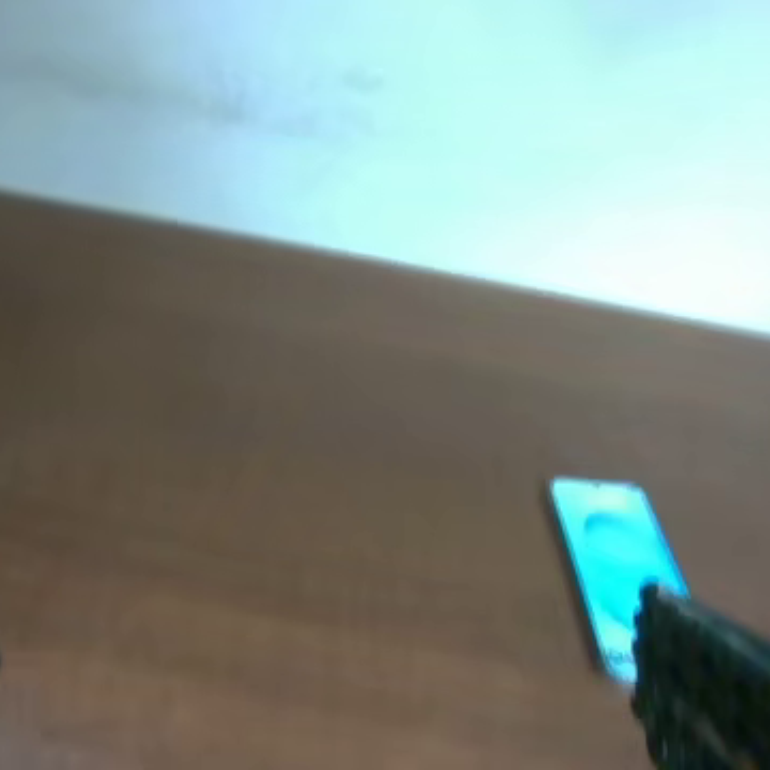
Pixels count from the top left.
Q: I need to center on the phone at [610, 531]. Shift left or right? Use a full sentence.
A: With the gripper as reference, the phone at [610, 531] sits to the right.
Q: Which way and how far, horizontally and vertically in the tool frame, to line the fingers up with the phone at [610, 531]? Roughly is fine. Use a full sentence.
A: The in-plane displacement from the gripper axis to the phone at [610, 531] amounts to 19 centimetres to the right and 21 centimetres down.
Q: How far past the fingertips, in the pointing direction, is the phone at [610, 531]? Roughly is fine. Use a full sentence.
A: The axial distance from the jaws to the phone at [610, 531] is 30 centimetres.
